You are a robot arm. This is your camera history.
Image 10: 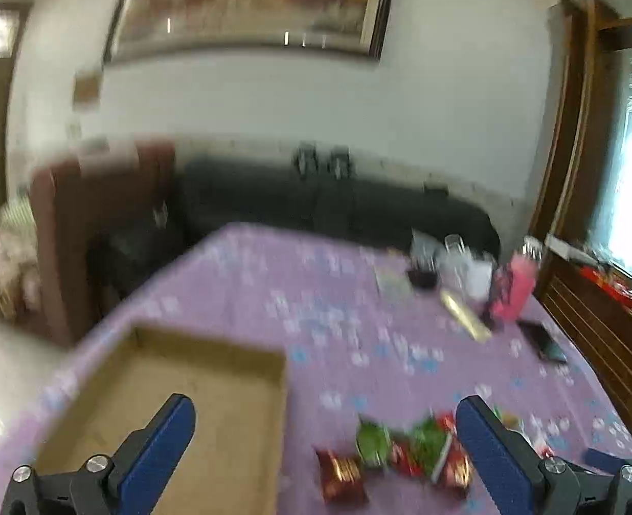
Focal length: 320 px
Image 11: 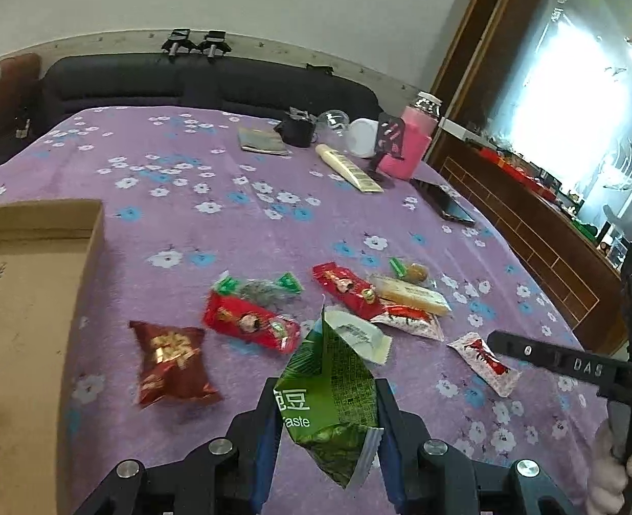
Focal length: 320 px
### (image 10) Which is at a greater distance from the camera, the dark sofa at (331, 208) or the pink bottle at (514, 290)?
dark sofa

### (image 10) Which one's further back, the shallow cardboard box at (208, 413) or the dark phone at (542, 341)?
dark phone

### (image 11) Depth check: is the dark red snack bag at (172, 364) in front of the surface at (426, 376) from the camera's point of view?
Yes

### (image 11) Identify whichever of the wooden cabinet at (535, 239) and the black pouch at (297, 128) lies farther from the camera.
wooden cabinet

